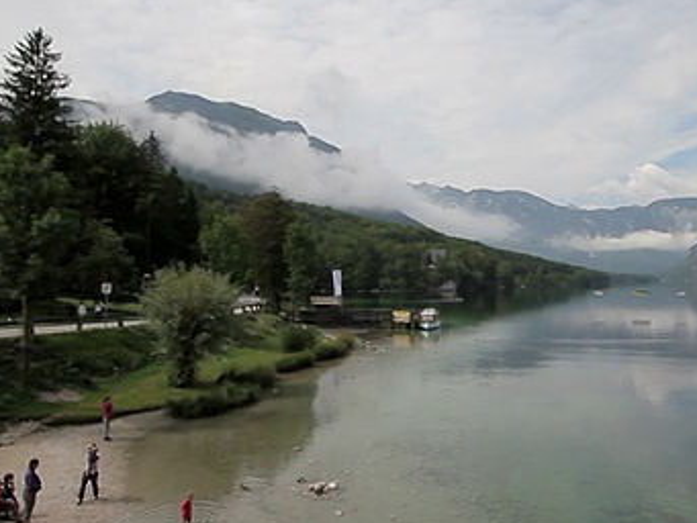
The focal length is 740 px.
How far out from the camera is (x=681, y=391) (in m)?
64.7

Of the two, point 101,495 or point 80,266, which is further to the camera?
point 80,266

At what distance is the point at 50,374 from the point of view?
177 feet

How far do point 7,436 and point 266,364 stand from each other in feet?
101

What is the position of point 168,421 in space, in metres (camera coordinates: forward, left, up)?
(49.57, 11.37, -10.24)

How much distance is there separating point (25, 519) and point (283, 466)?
1321 cm

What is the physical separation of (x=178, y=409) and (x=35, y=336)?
14408 millimetres

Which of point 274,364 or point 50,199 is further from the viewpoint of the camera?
point 274,364

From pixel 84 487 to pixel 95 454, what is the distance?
1.33 meters

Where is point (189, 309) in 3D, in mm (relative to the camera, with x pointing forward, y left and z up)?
(56189, 11528, -3471)

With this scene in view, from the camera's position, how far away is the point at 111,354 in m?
63.2

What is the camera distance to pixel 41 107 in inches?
2982

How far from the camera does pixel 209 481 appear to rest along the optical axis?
36.3 meters

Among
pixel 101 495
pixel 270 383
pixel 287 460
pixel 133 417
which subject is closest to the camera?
pixel 101 495

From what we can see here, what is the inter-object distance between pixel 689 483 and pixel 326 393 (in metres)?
32.9

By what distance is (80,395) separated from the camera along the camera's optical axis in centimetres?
5385

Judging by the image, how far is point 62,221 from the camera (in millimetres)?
50448

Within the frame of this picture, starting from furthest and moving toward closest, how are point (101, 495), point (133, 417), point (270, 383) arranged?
point (270, 383), point (133, 417), point (101, 495)

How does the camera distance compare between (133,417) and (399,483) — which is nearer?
(399,483)

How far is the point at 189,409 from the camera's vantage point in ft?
167

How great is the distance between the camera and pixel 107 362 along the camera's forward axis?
201 feet

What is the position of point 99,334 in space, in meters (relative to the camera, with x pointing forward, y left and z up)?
(65.97, 20.96, -6.09)

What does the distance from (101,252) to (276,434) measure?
3428cm
